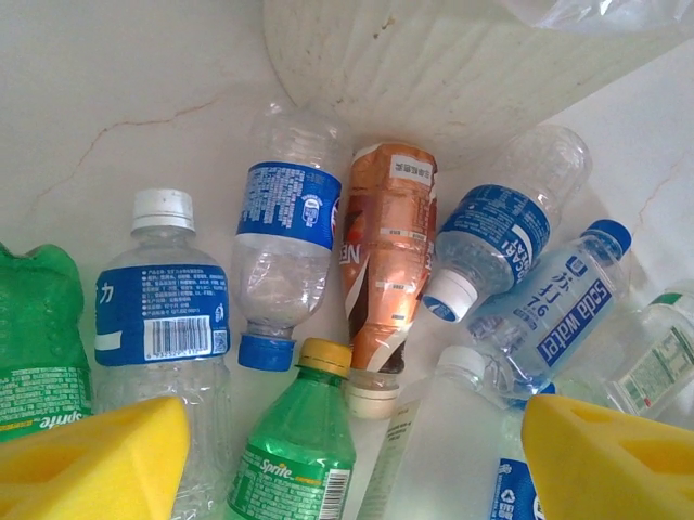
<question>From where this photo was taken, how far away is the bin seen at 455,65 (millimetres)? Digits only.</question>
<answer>190</answer>
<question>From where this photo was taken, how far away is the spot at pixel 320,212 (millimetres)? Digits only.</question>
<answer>236</answer>
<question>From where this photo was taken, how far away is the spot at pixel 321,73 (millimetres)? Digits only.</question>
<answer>246</answer>
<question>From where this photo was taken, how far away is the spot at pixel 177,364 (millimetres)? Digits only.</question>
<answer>198</answer>
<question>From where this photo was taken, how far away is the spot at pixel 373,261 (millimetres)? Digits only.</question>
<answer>246</answer>
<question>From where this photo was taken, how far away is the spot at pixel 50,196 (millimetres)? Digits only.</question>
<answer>244</answer>
